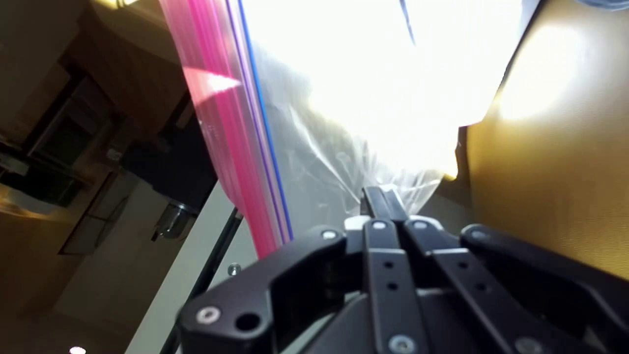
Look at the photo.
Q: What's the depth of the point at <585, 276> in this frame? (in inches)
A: 4.0 in
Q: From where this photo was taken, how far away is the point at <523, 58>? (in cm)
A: 40.5 cm
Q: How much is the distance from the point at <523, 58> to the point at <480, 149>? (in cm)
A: 12.3 cm
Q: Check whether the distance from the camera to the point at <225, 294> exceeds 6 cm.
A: Yep
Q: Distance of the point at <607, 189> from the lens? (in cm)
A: 29.9 cm
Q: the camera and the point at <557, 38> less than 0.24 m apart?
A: Nope
